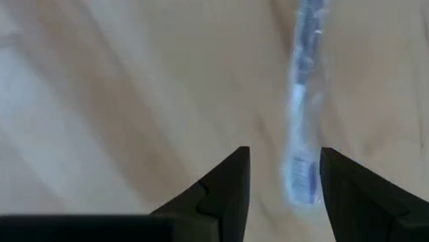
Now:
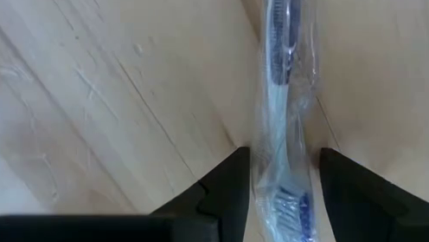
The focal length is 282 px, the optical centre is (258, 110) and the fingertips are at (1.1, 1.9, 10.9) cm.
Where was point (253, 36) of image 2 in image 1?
[282, 44]
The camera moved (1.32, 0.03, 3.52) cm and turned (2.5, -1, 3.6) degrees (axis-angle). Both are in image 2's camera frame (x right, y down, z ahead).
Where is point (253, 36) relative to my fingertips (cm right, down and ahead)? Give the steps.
In image 1: (282, 44)
Lens distortion: small
With the camera's turn undone = (282, 44) rotated by (-2.5, 1, -3.6) degrees = (283, 55)
Parallax in x = 283 - 253 = 30 px
Pixels from centre = 283 - 258 = 25 px
Depth = (focal length * move right - pixels from centre * move ahead) / parallax = (282 * 1.32 - 25 * 3.52) / 30 = (372.24 - 88) / 30 = 284.24 / 30 = 9.5 cm
Right of the camera = (x - centre x) * depth / focal length = (253 - 258) * 9.5 / 282 = -0.2 cm
Down from the camera = (y - centre y) * depth / focal length = (36 - 110) * 9.5 / 282 = -2.5 cm
From the fingertips = (right, down, depth) - fingertips = (-0.2, -2.5, 9.5) - (1.1, 1.9, 10.9) = (-1.3, -4.4, -1.4) cm
Is that point where the fingertips would close? no
